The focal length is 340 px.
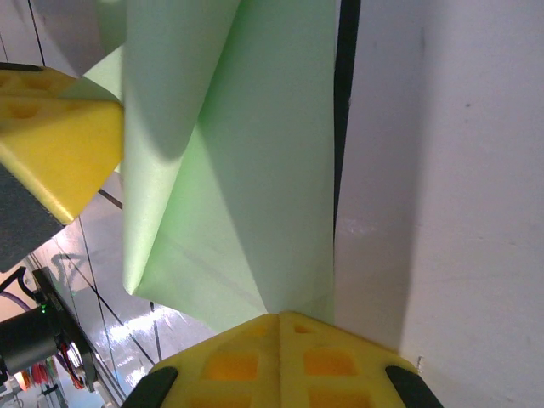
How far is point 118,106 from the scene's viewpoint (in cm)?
10.8

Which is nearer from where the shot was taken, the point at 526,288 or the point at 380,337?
the point at 526,288

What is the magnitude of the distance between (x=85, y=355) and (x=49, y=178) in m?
0.337

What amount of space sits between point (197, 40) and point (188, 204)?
0.057 meters

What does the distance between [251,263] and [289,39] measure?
60mm

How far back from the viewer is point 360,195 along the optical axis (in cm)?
6.5

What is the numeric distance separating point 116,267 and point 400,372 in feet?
0.594

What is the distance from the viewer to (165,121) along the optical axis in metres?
0.085

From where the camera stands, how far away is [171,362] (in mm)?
67

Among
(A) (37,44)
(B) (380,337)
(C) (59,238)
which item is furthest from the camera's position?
(C) (59,238)

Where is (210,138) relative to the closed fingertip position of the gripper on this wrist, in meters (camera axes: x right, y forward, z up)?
(-0.019, 0.002, 0.054)

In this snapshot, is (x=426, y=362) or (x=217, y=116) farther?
(x=217, y=116)

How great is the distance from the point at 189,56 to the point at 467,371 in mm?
83

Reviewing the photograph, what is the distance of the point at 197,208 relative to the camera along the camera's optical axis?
11.1 cm

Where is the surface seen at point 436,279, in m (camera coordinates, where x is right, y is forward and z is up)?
(0.029, 0.059, -0.013)

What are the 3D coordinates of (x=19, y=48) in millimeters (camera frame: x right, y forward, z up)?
(-164, 216, 103)

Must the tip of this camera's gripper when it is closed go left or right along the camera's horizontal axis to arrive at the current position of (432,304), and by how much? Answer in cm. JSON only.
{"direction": "right", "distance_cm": 2.7}

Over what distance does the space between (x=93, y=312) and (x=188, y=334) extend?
0.614ft

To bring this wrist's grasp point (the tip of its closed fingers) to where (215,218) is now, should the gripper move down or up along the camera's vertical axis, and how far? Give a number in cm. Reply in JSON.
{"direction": "up", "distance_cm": 3.1}

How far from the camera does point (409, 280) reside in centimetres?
6.3

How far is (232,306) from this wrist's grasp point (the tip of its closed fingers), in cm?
2.5

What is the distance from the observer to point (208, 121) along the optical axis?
0.093m

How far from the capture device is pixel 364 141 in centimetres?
6.1

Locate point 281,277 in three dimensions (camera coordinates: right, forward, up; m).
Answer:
(0.003, 0.090, -0.019)

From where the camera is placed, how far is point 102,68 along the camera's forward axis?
10.1 cm

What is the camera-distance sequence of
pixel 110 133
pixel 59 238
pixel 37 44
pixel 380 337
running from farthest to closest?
1. pixel 59 238
2. pixel 37 44
3. pixel 110 133
4. pixel 380 337

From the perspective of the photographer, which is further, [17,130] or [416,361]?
[17,130]
